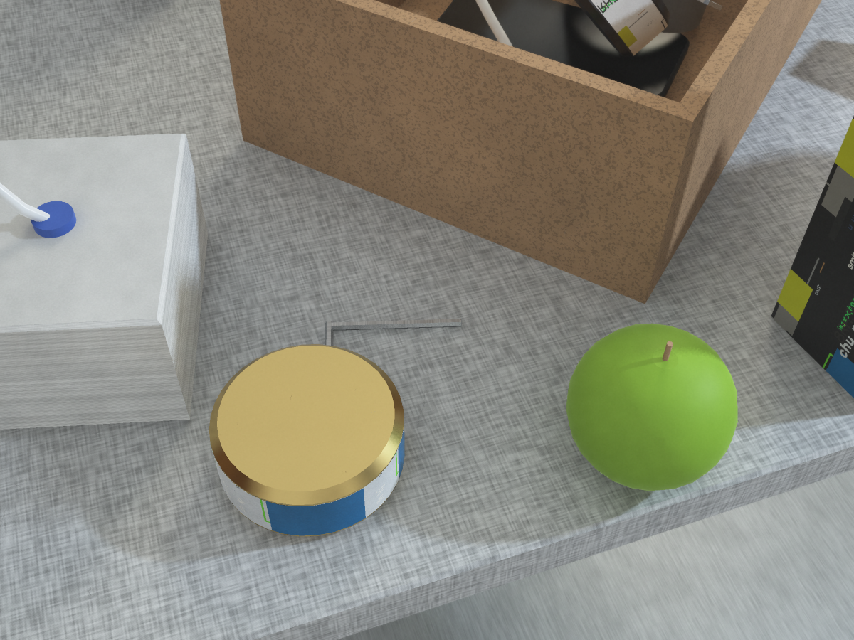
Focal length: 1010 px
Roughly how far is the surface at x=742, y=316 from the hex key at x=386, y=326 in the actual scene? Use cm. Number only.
18.5

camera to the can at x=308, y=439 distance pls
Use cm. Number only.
43.2

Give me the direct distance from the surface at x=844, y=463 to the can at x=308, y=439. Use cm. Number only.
25.8

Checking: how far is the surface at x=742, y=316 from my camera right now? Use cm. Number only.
52.5

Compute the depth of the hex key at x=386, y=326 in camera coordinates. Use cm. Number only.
51.5

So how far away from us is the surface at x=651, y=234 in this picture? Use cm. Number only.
49.5

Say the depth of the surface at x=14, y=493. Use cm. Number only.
45.4

